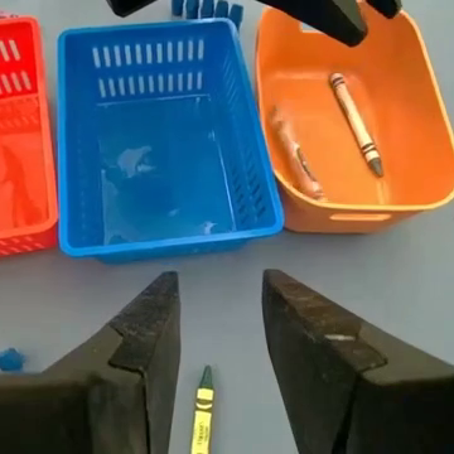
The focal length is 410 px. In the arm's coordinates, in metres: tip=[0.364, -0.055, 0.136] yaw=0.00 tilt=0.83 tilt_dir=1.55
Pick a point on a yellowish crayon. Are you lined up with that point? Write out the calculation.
Yellowish crayon: at (204, 392)
Going straight down, the gripper lands at: (196, 370)
Offset right in the picture ≈ 0.004 m
Offset up in the picture ≈ -0.012 m
Picture right, in the arm's axes = (cos(yaw), sin(yaw)) = (cos(0.00), sin(0.00)) = (1.000, 0.000)
Picture up, in the arm's axes = (-sin(yaw), cos(yaw)) = (0.000, 1.000)
Move = offset right × picture right + offset up × picture up = 0.004 × (1.000, 0.000) + (-0.012) × (0.000, 1.000) = (0.004, -0.012) m
Target = tip + move = (0.364, -0.055) + (0.004, -0.012) = (0.368, -0.067) m
Distance to move = √(0.004² + (-0.012)²) = 0.013 m
Lined up (within 0.02 m)? 0.013 < 0.02, so yes
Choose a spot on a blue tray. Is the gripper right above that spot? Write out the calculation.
Blue tray: at (169, 188)
Going straight down, the gripper lands at: (196, 370)
Offset right in the picture ≈ -0.016 m
Offset up in the picture ≈ 0.115 m
Picture right, in the arm's axes = (cos(yaw), sin(yaw)) = (cos(0.00), sin(0.00)) = (1.000, 0.000)
Picture up, in the arm's axes = (-sin(yaw), cos(yaw)) = (0.000, 1.000)
Move = offset right × picture right + offset up × picture up = -0.016 × (1.000, 0.000) + 0.115 × (0.000, 1.000) = (-0.016, 0.115) m
Target = tip + move = (0.364, -0.055) + (-0.016, 0.115) = (0.348, 0.060) m
Distance to move = √((-0.016)² + 0.115²) = 0.116 m
Lined up (within 0.02 m)? 0.116 ≥ 0.02, so no
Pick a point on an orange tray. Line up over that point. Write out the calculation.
Orange tray: at (385, 67)
Going straight down, the gripper lands at: (196, 370)
Offset right in the picture ≈ 0.134 m
Offset up in the picture ≈ 0.197 m
Picture right, in the arm's axes = (cos(yaw), sin(yaw)) = (cos(0.00), sin(0.00)) = (1.000, 0.000)
Picture up, in the arm's axes = (-sin(yaw), cos(yaw)) = (0.000, 1.000)
Move = offset right × picture right + offset up × picture up = 0.134 × (1.000, 0.000) + 0.197 × (0.000, 1.000) = (0.134, 0.197) m
Target = tip + move = (0.364, -0.055) + (0.134, 0.197) = (0.498, 0.142) m
Distance to move = √(0.134² + 0.197²) = 0.238 m
Lined up before the move (within 0.02 m)? 0.238 ≥ 0.02, so no
